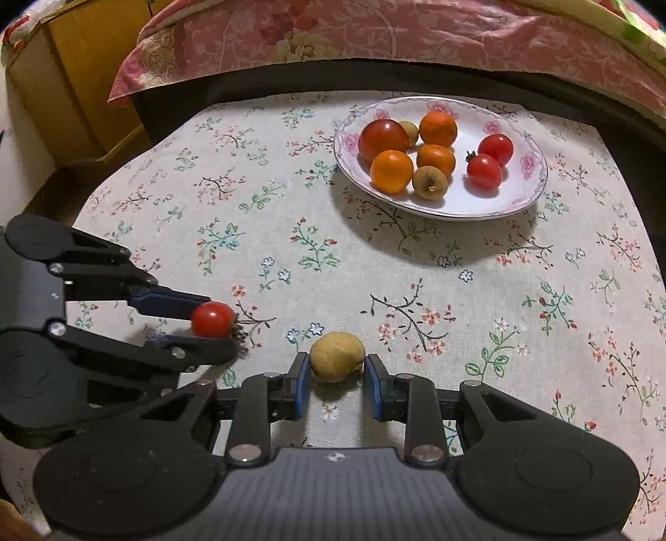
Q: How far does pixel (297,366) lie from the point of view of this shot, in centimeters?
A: 12.2
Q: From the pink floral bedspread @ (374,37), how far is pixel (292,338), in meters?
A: 0.340
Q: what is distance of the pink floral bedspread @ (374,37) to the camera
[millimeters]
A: 270
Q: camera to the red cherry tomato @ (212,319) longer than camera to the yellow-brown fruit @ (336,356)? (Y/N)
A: Y
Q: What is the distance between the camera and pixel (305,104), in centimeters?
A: 34.4
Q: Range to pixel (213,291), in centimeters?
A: 21.0
